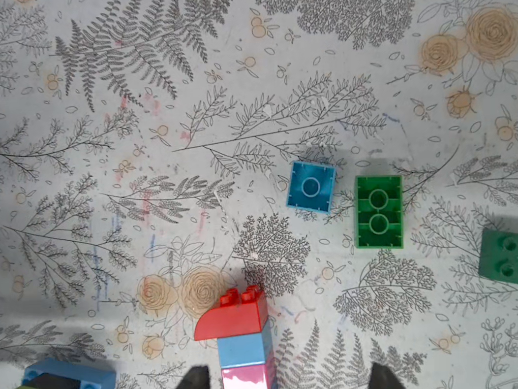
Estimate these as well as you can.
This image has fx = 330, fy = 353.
A tool is carried from the dark green square located at column 512, row 255 straight over to the light blue square located at column 311, row 186. Does it head left or right in the picture?
Left
On a mirror-reversed display of this view, which side of the light blue square located at column 311, row 186 would the dark green square located at column 512, row 255 show up on, right or left?
Left
